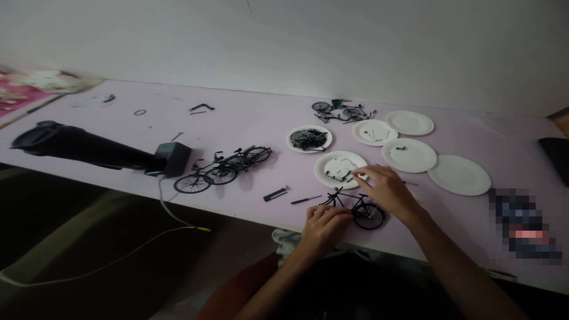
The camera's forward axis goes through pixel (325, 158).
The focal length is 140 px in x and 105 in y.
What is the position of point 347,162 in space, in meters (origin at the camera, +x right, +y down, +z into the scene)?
(0.066, 0.016, 0.418)

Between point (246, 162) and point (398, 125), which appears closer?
point (246, 162)

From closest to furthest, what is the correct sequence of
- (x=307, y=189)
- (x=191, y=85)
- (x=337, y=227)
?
(x=337, y=227)
(x=307, y=189)
(x=191, y=85)

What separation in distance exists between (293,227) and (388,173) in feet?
0.873

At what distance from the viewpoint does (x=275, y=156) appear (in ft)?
1.465

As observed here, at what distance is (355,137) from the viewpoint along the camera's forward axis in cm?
47.4

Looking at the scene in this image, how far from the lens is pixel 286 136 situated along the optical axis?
48.1 centimetres

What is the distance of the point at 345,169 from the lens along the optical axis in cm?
40.5

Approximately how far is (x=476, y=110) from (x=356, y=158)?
1.964 ft

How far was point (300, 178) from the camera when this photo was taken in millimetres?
391

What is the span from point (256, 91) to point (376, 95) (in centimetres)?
55.1

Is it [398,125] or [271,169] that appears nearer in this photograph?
[271,169]

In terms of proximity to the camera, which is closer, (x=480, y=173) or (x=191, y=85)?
(x=480, y=173)

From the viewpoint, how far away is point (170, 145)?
43.5 cm

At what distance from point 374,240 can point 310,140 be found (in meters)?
0.375

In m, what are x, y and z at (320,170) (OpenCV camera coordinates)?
(-0.013, 0.047, 0.402)

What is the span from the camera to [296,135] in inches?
18.73

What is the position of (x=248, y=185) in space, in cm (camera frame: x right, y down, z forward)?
(-21.5, 9.9, 39.7)

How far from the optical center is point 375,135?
1.578 ft

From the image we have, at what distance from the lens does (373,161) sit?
42.1 centimetres

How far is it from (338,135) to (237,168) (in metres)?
0.340

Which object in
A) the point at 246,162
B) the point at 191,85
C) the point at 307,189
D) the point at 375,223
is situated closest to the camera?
the point at 375,223

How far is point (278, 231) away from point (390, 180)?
448 millimetres
